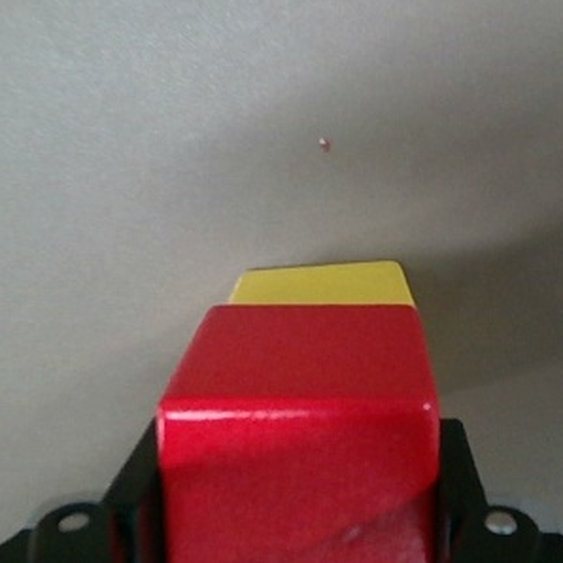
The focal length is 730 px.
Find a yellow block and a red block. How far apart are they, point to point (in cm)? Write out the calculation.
Yellow block: at (322, 282), depth ≈ 21.1 cm
Red block: at (299, 465), depth ≈ 13.1 cm
Difference in the image plane ≈ 2.2 cm
Depth difference = 21.1 - 13.1 = 8.0 cm
Total distance = √(difference in the image plane² + depth difference²) = √(2.2² + 8.0²) = 8.3 cm
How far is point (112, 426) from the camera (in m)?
0.234
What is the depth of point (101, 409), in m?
0.233
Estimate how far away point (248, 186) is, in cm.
22.3
